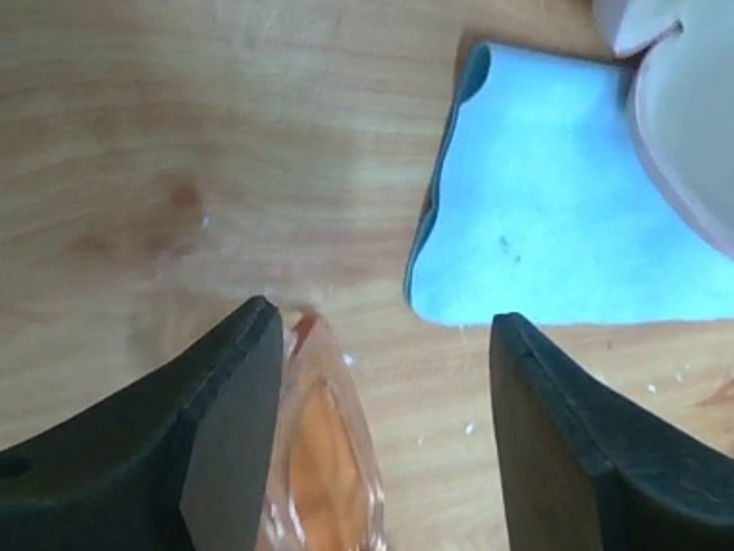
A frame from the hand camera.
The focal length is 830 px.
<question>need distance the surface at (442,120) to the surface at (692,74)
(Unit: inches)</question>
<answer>2.3 in.</answer>
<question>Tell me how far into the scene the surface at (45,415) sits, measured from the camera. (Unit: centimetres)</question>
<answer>16.9 cm.</answer>
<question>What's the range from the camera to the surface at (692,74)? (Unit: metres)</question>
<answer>0.182 m.</answer>
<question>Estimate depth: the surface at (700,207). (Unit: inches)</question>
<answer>7.0 in.</answer>
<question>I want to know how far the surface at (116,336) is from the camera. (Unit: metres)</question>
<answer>0.167 m.</answer>
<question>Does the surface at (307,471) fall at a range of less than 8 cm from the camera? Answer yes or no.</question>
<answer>No.</answer>
